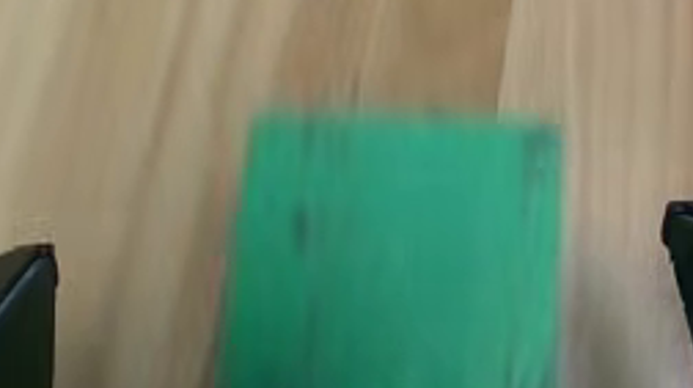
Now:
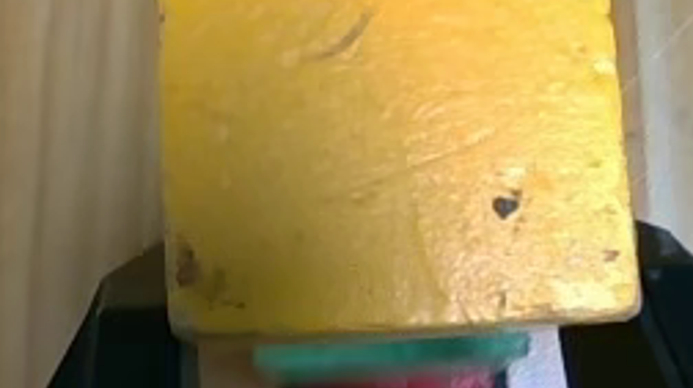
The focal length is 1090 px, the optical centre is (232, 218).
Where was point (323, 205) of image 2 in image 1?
moved
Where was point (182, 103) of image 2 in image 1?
moved
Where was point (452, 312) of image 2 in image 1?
moved
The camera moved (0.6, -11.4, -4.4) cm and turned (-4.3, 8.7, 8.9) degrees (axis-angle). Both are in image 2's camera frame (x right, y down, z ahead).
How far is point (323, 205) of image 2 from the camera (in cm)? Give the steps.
Same point in image 1: it moved, so can't triangulate
Depth by eye ≈ 9.4 cm
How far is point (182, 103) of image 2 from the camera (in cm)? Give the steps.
Same point in image 1: it moved, so can't triangulate
Depth by eye ≈ 9.8 cm
